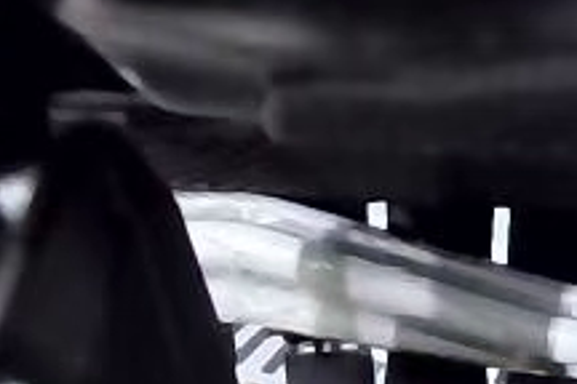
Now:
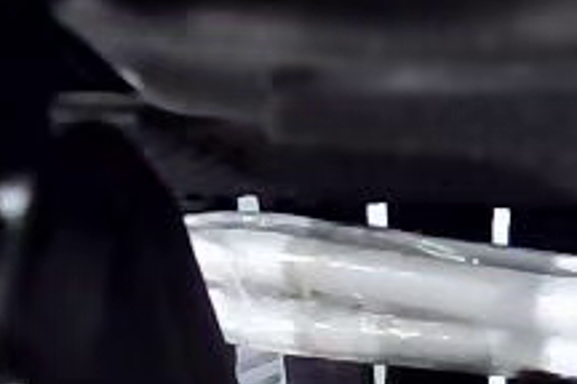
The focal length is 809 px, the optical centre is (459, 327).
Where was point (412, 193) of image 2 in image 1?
on the gripper
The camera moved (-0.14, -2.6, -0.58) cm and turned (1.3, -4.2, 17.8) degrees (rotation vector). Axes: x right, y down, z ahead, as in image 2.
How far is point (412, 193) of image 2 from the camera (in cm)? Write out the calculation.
Match in image 1: it moves with the camera, so can't triangulate
Depth ≈ 8.2 cm
